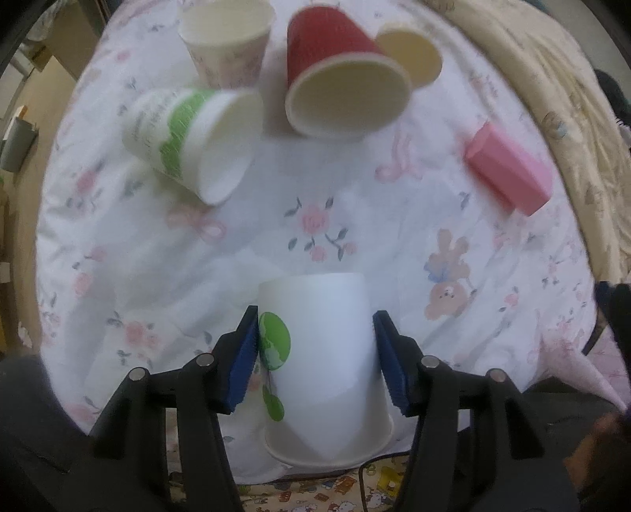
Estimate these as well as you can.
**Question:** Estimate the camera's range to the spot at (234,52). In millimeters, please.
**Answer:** 111 mm

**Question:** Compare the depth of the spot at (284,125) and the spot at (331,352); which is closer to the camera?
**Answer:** the spot at (331,352)

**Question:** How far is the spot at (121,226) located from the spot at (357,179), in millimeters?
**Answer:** 186 mm

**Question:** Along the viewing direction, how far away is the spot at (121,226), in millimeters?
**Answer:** 136 mm

